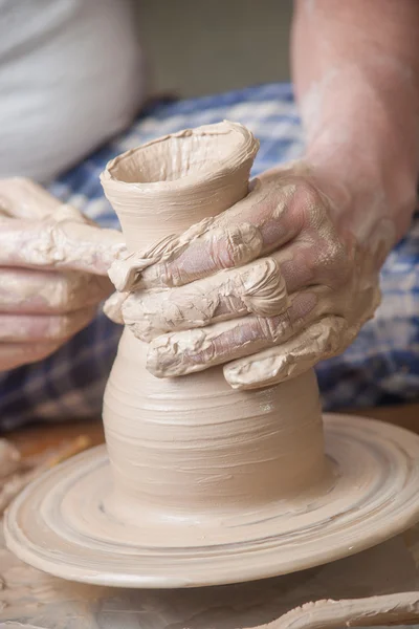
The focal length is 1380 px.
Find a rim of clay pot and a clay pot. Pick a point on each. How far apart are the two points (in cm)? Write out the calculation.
Rim of clay pot: pixel (191, 177), depth ≈ 73.2 cm
Clay pot: pixel (199, 409), depth ≈ 75.6 cm
Difference in the image plane ≈ 12.4 cm
Depth difference = 75.6 − 73.2 = 2.4 cm
Straight-line distance = √(difference in the image plane² + depth difference²) = √(12.4² + 2.4²) = 12.6 cm
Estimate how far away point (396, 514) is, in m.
0.73
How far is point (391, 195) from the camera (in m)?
0.91
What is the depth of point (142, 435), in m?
0.77
